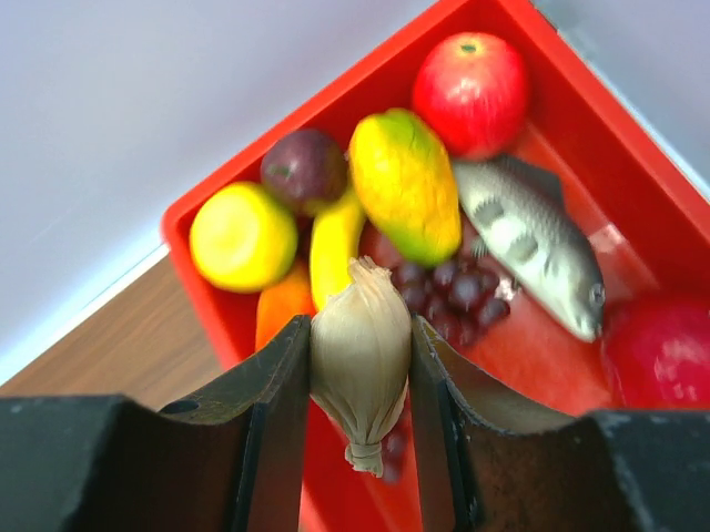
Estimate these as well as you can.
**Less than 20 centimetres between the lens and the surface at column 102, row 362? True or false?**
false

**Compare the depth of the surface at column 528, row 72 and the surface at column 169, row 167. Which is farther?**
surface at column 169, row 167

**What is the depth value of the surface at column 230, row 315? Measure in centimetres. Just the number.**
31.0

